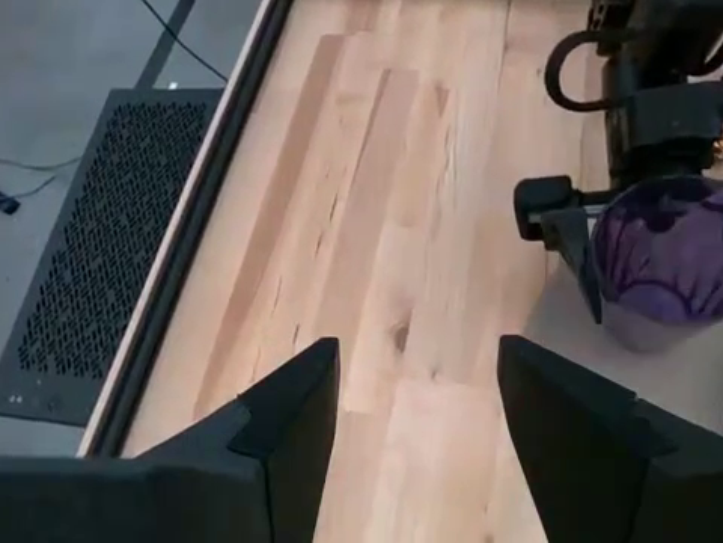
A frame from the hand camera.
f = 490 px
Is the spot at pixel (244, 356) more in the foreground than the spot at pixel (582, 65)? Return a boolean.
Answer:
true
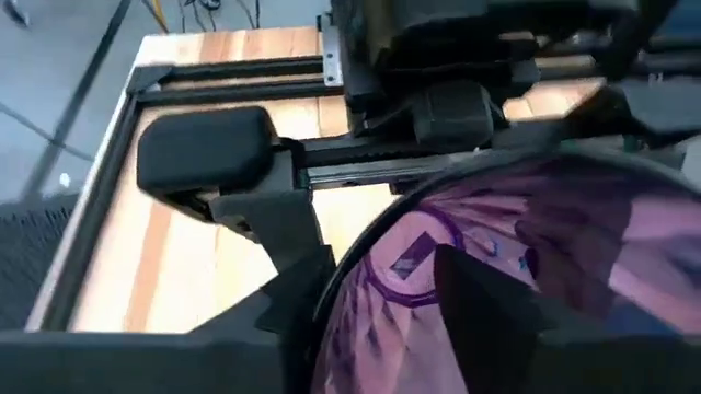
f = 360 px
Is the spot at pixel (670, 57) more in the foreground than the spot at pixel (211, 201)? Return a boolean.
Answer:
false
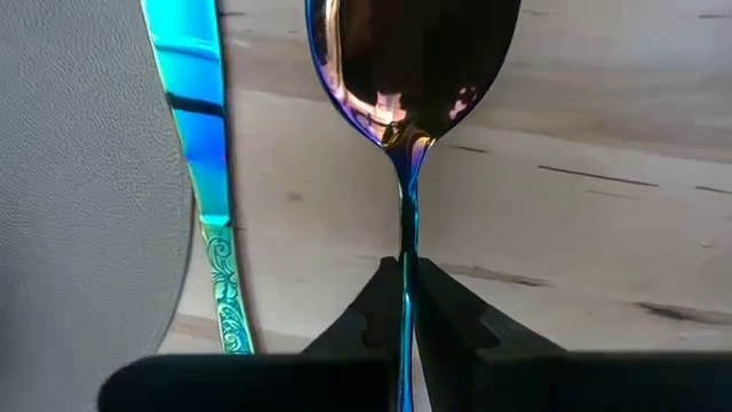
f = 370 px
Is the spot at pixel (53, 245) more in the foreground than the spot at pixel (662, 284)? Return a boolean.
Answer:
false
